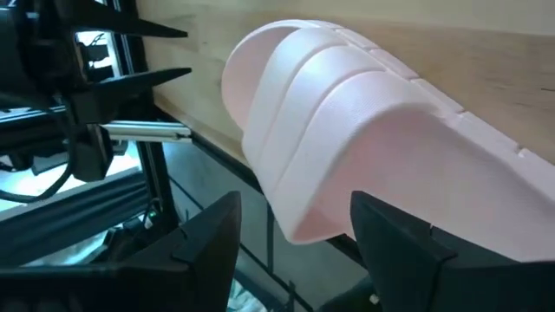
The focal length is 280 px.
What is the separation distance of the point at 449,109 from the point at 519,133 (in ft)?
0.088

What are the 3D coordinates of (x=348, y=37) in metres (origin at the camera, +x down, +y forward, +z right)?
(-0.061, 0.144, 0.037)

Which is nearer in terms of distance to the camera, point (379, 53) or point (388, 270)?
point (388, 270)

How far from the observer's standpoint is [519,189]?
0.116 metres

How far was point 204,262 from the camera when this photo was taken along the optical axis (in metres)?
0.066

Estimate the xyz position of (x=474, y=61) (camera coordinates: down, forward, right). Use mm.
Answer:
(-39, 115, 82)

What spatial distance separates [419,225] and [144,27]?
0.774ft

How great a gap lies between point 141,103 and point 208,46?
0.625ft

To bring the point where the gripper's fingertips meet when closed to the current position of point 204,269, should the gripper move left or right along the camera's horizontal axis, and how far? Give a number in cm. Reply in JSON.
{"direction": "left", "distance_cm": 2.7}

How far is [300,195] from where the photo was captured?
0.440 feet

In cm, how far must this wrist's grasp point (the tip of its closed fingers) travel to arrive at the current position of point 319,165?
2.3

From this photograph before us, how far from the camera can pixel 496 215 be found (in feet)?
0.412

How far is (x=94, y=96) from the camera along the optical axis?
0.644 ft

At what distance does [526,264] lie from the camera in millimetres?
40

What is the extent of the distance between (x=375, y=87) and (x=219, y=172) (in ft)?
0.824

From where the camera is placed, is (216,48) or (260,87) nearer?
(260,87)

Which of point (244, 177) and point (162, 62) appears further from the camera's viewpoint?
point (162, 62)

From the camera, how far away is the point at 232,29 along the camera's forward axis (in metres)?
0.231

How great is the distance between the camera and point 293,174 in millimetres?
138

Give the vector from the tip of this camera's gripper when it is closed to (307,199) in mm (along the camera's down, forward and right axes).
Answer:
(2, 22, 4)

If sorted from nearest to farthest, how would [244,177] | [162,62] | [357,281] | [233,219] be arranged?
[233,219], [357,281], [244,177], [162,62]

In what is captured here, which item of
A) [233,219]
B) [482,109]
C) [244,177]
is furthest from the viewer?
[244,177]

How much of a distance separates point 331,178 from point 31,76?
0.195 meters

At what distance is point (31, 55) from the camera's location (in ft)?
0.576

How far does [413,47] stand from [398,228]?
97 mm

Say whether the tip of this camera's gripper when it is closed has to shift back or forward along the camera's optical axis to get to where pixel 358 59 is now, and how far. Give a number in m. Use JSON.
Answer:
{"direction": "forward", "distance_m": 0.023}

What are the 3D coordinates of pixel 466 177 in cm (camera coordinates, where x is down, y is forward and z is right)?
(1.0, 13.0, 8.8)
